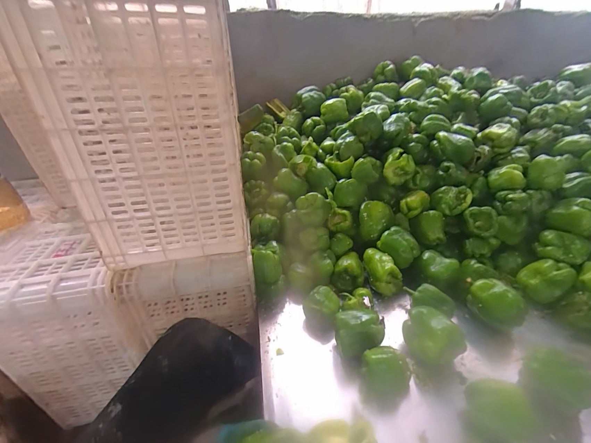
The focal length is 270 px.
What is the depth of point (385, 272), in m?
0.655
